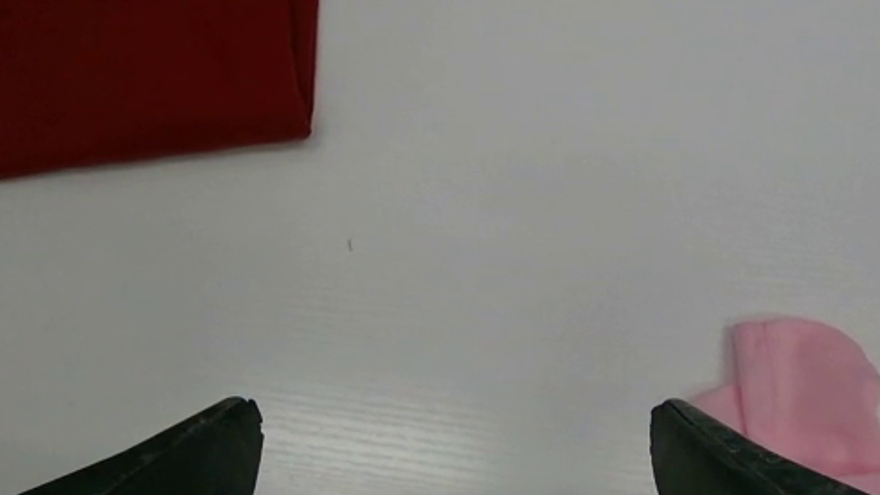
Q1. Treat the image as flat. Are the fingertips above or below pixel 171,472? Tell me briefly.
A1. In the image, the fingertips are above pixel 171,472.

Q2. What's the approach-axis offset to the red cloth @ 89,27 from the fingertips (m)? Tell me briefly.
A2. Estimated 0.269 m.

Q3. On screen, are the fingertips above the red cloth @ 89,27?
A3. No.

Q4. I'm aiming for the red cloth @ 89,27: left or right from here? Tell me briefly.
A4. From what I can see, left.

